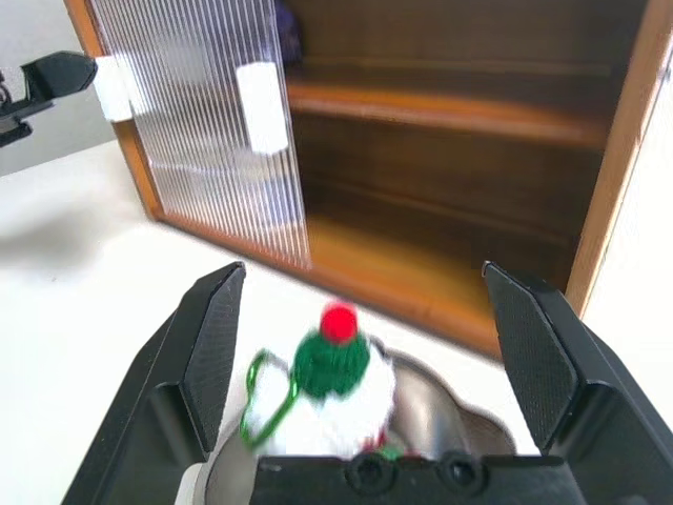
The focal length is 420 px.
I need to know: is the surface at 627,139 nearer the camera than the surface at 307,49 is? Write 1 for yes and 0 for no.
1

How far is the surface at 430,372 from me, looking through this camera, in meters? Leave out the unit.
0.257

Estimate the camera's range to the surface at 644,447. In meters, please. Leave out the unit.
0.062

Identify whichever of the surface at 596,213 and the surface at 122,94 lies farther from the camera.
surface at 122,94

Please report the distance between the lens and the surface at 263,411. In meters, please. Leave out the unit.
0.188

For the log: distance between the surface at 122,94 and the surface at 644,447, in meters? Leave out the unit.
0.451

